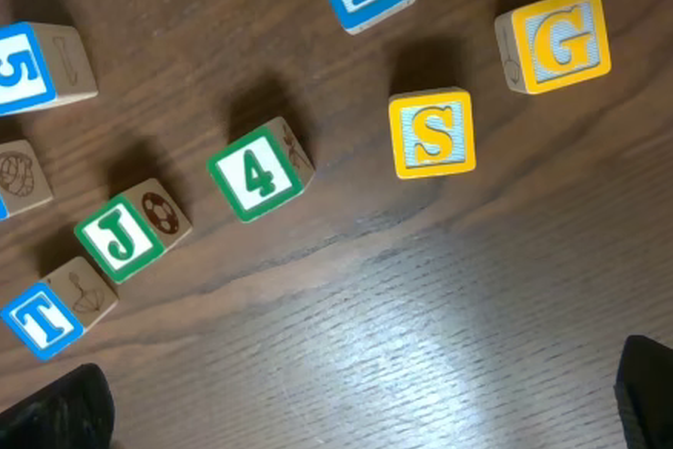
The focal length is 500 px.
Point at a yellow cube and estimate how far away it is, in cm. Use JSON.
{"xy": [553, 40], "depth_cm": 17.2}
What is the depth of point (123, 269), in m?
0.21
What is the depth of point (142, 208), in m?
0.21
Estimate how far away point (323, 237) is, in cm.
23.2
